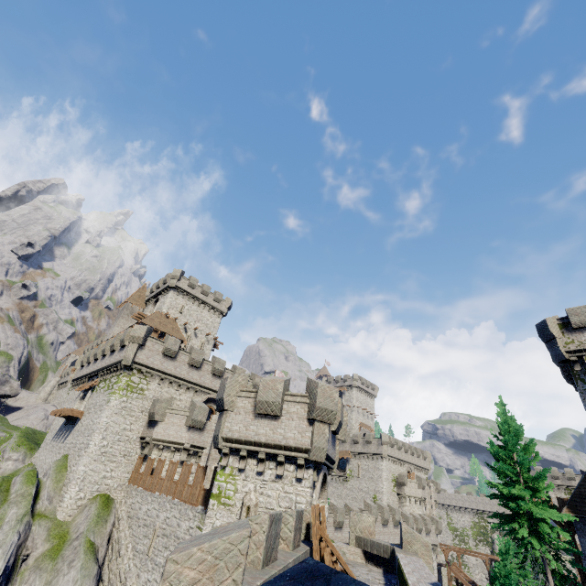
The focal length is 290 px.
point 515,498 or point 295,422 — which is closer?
point 295,422

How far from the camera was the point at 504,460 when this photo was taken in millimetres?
22906

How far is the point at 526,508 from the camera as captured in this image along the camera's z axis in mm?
20375

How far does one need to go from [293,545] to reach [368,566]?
27.7 feet

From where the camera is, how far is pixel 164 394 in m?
29.1

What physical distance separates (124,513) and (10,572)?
6.44 metres

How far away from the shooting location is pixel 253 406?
52.4ft

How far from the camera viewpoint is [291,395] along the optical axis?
15859 millimetres

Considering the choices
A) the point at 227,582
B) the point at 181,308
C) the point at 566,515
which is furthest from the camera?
the point at 181,308

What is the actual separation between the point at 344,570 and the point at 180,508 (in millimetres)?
12074

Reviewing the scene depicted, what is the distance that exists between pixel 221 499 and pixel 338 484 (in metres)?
55.6

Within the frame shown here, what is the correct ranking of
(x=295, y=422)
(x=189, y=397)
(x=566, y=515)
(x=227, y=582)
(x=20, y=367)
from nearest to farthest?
(x=227, y=582)
(x=295, y=422)
(x=566, y=515)
(x=189, y=397)
(x=20, y=367)

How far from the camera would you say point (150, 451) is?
2488 cm

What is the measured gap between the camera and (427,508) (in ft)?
180

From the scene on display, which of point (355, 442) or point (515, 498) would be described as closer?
point (515, 498)

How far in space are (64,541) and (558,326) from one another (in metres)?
41.6

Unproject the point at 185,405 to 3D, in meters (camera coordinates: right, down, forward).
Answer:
(-11.13, 11.60, 30.31)

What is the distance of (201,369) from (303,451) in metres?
21.0

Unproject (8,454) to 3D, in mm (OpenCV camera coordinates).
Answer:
(-33931, 19287, 34969)

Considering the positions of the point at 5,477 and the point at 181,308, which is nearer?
the point at 5,477

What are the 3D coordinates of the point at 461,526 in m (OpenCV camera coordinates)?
(40.58, 56.19, 70.38)

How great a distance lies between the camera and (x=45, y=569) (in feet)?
60.2

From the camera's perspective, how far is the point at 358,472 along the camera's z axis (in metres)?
58.2
